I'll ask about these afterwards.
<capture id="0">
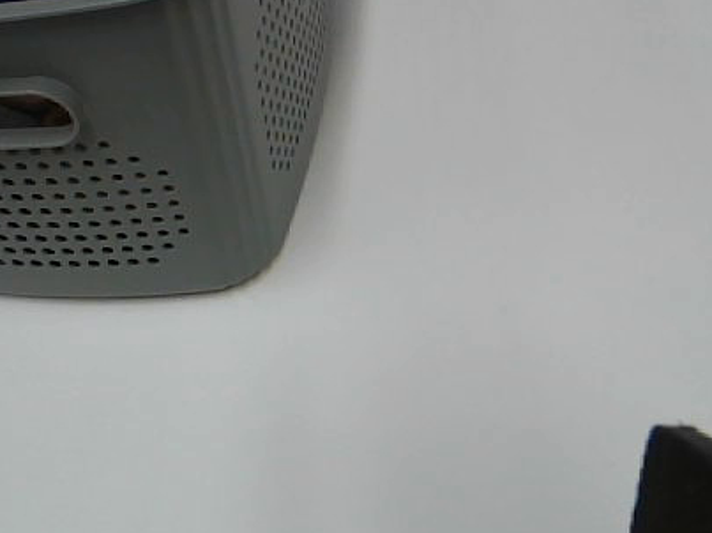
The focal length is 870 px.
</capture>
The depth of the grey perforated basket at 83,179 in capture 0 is 0.38 metres.
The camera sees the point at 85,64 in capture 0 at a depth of 0.33 metres.
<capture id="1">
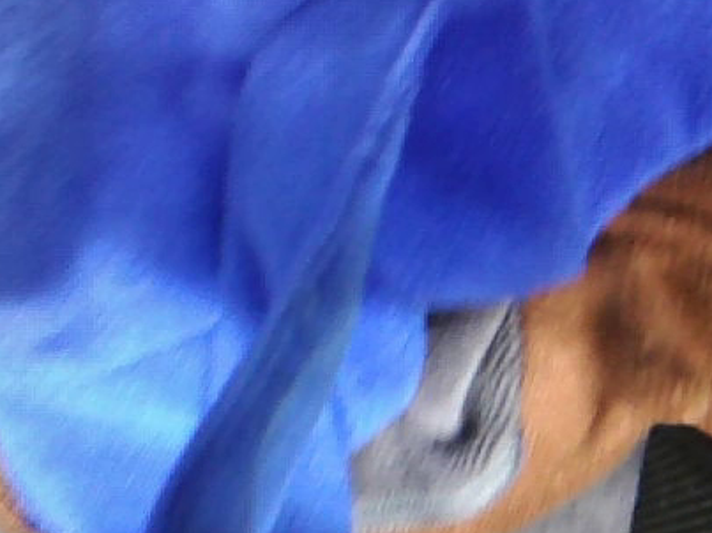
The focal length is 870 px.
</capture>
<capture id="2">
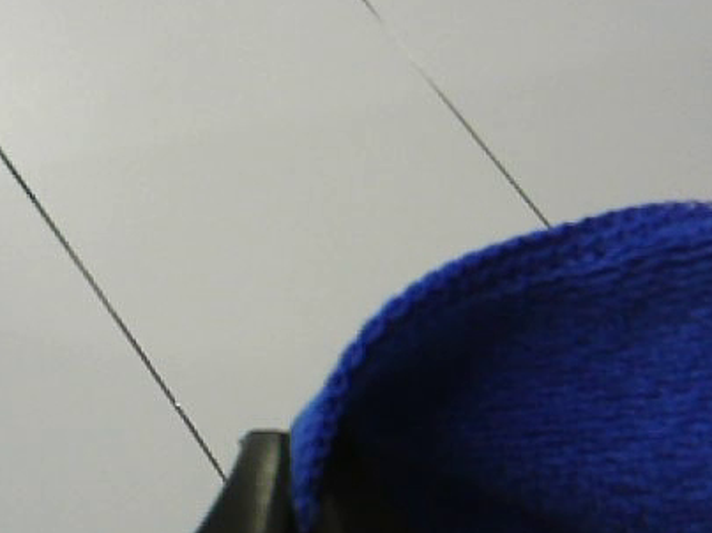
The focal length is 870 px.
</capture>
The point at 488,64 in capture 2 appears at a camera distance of 0.87 metres.
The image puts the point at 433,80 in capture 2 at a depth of 0.87 metres.
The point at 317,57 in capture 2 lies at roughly 0.87 metres from the camera.
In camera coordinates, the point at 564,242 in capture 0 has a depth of 0.47 metres.
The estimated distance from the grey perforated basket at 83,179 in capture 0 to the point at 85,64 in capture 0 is 0.07 metres.
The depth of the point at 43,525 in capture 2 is 0.80 metres.
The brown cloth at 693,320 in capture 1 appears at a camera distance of 0.16 metres.
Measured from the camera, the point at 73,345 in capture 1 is 0.16 metres away.
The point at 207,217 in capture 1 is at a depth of 0.16 metres.
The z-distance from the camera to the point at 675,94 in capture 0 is 0.53 metres.
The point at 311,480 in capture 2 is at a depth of 0.10 metres.
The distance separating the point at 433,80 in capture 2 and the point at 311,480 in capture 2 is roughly 0.80 metres.
